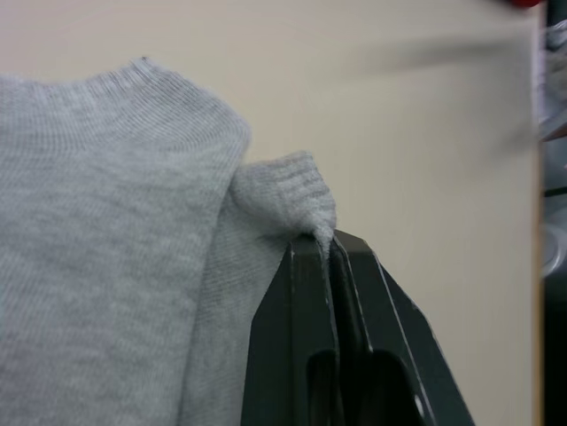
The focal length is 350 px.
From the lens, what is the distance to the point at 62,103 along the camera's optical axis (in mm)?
95

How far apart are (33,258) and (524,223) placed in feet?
0.635

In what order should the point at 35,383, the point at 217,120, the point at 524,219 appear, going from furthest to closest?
the point at 524,219 > the point at 217,120 > the point at 35,383

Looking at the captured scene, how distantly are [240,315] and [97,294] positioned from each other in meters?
0.032

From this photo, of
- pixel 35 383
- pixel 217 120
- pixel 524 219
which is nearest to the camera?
pixel 35 383

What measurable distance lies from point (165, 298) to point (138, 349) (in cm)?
1.2

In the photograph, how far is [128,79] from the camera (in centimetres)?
10.5

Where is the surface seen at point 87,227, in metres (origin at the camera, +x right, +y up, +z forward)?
(-0.045, -0.004, 0.079)

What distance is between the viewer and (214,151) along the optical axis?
99 mm

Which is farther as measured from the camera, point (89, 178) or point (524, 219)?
point (524, 219)

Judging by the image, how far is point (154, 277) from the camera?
0.261 feet

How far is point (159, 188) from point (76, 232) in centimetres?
2.1

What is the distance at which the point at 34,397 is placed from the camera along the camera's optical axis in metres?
0.066

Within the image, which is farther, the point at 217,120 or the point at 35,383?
the point at 217,120

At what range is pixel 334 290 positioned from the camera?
0.228 feet

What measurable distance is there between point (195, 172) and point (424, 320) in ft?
0.214

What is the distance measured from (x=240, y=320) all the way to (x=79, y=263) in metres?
0.038

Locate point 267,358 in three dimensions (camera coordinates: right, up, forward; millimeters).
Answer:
(-2, -24, 58)

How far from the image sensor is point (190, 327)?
7.8cm

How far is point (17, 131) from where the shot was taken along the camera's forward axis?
0.087 meters

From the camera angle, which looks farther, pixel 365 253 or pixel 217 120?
pixel 217 120

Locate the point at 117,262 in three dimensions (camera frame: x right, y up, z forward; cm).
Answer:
(-3.7, -1.1, 7.8)

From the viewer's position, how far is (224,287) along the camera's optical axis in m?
0.086
